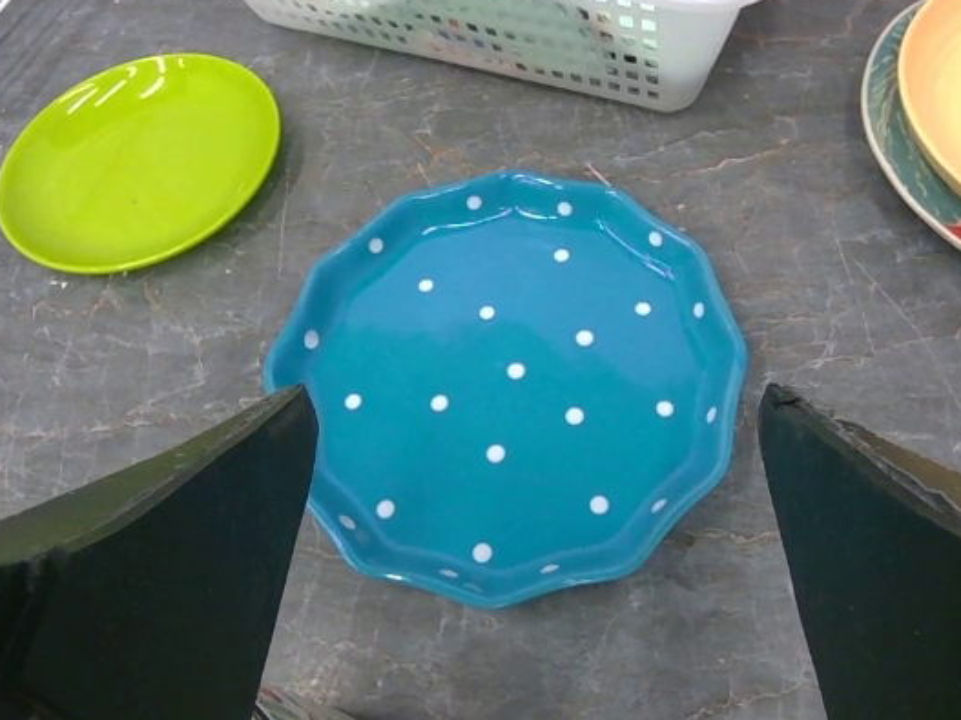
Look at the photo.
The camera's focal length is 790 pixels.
**Find the true width of the lime-green plate at pixel [135, 166]. Roughly is fine.**
about 15 centimeters

**From the camera's point of view, which is nearer: the blue dotted plate at pixel [511, 347] or the lime-green plate at pixel [135, 166]?**
the blue dotted plate

